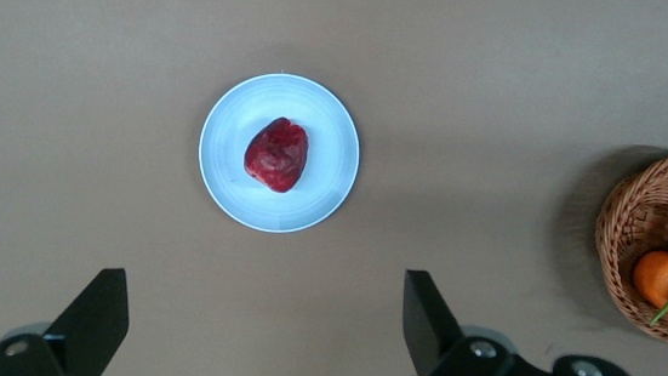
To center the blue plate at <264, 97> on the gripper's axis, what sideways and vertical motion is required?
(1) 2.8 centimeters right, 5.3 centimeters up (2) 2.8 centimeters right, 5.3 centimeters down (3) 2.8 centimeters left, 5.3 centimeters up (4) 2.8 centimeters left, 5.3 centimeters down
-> (3) 2.8 centimeters left, 5.3 centimeters up
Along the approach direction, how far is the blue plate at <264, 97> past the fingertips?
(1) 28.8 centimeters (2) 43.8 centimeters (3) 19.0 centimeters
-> (2) 43.8 centimeters
